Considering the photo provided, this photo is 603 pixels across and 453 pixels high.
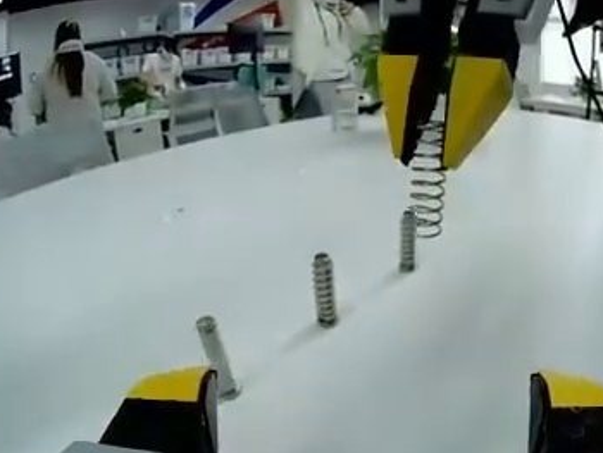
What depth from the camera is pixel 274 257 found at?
15.13 inches

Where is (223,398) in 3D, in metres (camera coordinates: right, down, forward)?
(-0.055, 0.109, 0.214)

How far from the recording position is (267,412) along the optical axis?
0.661ft

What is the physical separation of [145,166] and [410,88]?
2.941 ft

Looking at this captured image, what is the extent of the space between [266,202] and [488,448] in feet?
1.485

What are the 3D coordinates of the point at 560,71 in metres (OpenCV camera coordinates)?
(3.362, -2.095, 3.630)

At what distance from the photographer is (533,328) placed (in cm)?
22.9

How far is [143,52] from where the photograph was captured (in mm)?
4675

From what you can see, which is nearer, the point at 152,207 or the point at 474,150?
the point at 152,207

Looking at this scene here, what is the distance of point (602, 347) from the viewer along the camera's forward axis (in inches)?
7.43

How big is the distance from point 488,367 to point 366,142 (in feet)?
2.600

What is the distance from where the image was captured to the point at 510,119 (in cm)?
129.4

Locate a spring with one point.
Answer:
(428,176)

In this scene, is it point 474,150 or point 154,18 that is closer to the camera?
point 474,150

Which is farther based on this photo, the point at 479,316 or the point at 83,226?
the point at 83,226

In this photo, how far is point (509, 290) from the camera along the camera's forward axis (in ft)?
0.912

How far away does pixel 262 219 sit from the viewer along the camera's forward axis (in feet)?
1.603

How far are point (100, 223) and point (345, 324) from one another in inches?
17.86
